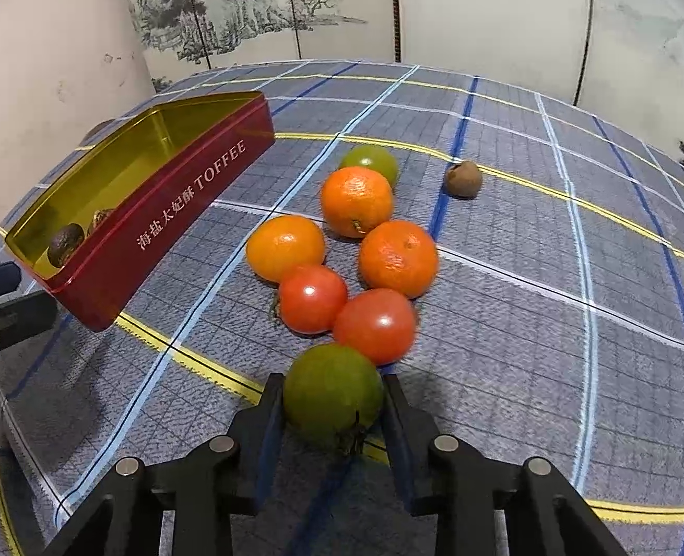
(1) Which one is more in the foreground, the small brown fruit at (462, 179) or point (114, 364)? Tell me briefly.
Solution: Point (114, 364), by the look of it.
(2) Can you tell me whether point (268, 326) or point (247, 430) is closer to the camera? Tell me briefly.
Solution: That would be point (247, 430).
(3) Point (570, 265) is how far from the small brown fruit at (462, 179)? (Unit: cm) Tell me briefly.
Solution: Roughly 9.0 centimeters in a straight line.
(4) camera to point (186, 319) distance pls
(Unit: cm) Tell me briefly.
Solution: Approximately 15.9 centimeters.
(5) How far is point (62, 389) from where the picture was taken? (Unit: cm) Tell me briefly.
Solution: Looks like 13.0 centimeters.
